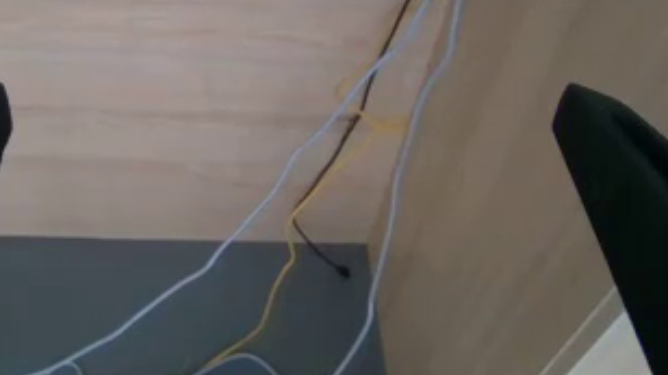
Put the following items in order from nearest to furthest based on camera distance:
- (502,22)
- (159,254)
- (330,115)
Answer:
(502,22) < (330,115) < (159,254)

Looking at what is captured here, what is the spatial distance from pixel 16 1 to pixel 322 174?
53.1 centimetres

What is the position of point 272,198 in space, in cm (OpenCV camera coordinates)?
(-10.8, 2.1, 116.8)

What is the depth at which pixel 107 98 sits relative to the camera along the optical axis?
0.97m

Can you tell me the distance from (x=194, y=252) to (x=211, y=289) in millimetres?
74

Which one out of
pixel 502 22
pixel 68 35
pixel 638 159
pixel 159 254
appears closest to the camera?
pixel 638 159

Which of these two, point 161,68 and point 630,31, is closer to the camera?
point 630,31

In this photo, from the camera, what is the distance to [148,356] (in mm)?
1108

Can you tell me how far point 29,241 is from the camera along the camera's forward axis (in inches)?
46.15

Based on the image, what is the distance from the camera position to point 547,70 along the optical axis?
688 mm

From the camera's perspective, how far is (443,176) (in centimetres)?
93.7

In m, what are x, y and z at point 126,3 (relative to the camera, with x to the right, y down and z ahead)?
(-0.260, -0.226, 0.848)

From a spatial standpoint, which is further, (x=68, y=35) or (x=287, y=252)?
(x=287, y=252)

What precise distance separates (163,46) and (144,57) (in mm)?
34

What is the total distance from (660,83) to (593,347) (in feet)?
0.76

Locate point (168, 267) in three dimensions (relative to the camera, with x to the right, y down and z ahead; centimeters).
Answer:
(-28.7, 14.0, 119.3)

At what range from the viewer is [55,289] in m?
1.14

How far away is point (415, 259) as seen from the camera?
1.05 m

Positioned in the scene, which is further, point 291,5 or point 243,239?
point 243,239

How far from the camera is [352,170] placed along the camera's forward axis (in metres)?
1.14

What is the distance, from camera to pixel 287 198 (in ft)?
3.86

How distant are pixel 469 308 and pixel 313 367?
37.3 cm

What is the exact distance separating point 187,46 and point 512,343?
524 millimetres
